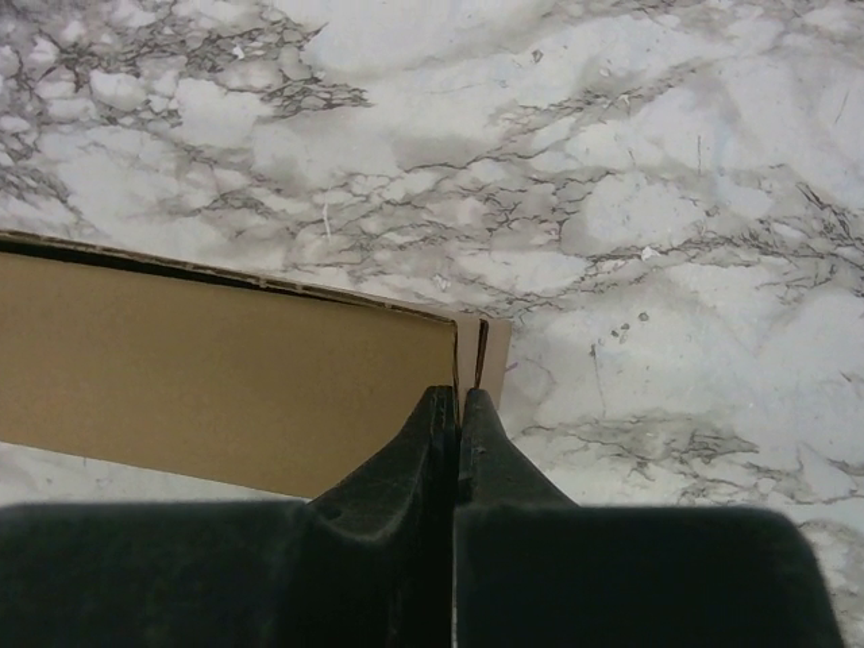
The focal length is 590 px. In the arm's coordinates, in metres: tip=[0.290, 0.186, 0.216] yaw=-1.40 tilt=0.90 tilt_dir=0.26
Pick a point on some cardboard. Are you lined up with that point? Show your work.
Cardboard: pixel (95, 351)
Spot straight below the gripper: (514, 366)
Gap right in the image: about -0.124 m
Gap up in the image: about 0.013 m
Image right, in the arm's axes = (cos(yaw), sin(yaw)) = (cos(-1.40), sin(-1.40)) = (0.170, -0.985)
Image up, in the arm's axes = (-sin(yaw), cos(yaw)) = (0.985, 0.170)
Move = gap right * image right + gap up * image up = -0.124 * (0.170, -0.985) + 0.013 * (0.985, 0.170) = (-0.008, 0.124) m
Target = tip + move = (0.290, 0.186) + (-0.008, 0.124) = (0.282, 0.310) m
Distance to move = sqrt((-0.008)^2 + 0.124^2) = 0.124 m
Lined up (within 0.02 m)? 0.124 >= 0.02, so no
